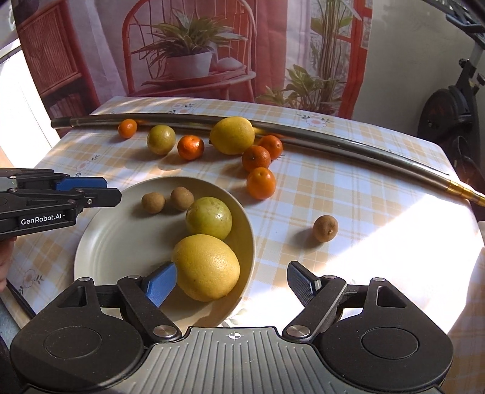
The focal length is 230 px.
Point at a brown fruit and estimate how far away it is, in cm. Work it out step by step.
Location: (326, 226)
Edges: (315, 238), (335, 218)
Apparent size = √((335 − 315)² + (238 − 218)²) = 28 px
Actual size ≈ 2.9 cm
Distance from the camera = focal length × actual size / apparent size = 230 × 2.9 / 28 = 23.8 cm
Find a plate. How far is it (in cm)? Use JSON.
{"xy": [125, 241], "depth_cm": 24.6}
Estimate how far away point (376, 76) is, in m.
0.922
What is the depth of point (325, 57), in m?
0.648
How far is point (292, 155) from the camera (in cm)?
32.5
